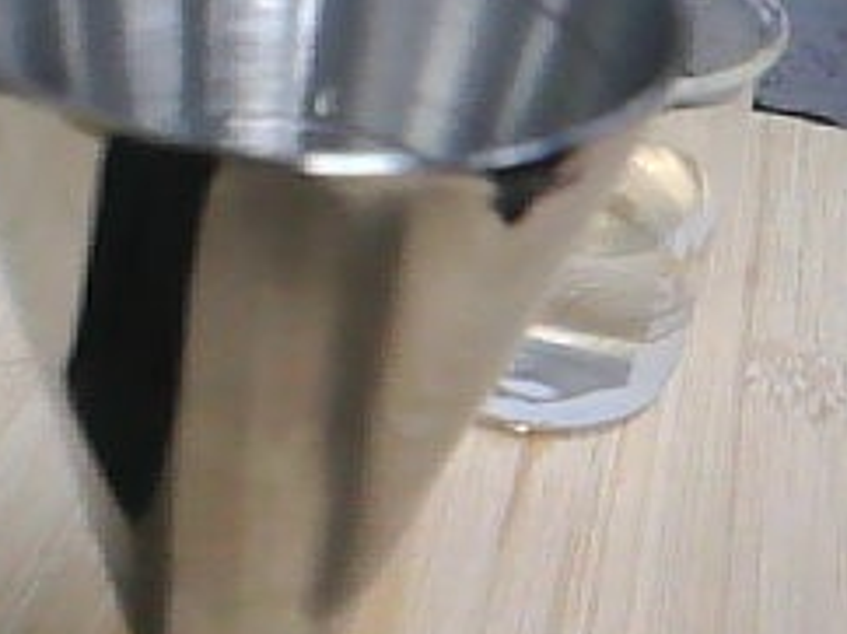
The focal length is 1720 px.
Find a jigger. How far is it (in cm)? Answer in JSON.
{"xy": [299, 78], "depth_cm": 12.6}
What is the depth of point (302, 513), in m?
0.110
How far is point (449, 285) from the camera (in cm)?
9.8
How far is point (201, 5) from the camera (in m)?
0.124
